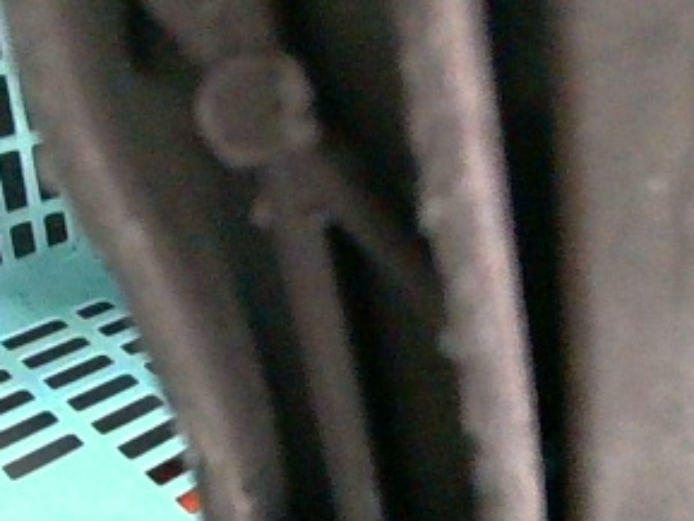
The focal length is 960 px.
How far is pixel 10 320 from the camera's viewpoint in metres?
0.325

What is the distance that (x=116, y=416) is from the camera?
0.969ft

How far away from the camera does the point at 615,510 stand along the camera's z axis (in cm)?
5.4

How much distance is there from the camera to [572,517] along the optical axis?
5.8 cm

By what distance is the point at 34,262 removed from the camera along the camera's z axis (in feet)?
1.085

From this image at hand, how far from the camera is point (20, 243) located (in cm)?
32.6

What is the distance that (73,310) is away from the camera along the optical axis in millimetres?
339

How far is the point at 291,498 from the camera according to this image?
63 millimetres

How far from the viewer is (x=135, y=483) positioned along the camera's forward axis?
0.884 feet
